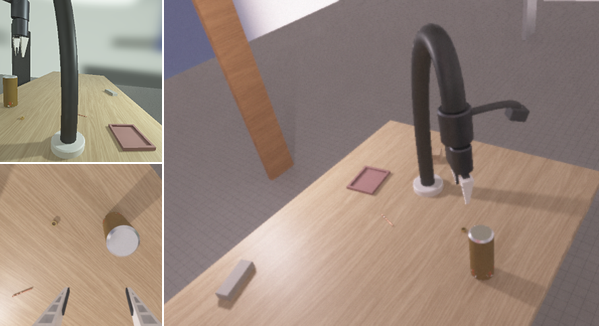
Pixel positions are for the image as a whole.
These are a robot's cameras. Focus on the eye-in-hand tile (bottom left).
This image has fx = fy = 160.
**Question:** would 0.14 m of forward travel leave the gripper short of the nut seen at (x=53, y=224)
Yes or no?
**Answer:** yes

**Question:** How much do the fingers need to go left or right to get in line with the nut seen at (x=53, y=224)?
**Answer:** 0.102 m left

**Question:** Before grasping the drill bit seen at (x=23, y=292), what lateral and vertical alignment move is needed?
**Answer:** 0.198 m left and 0.167 m down

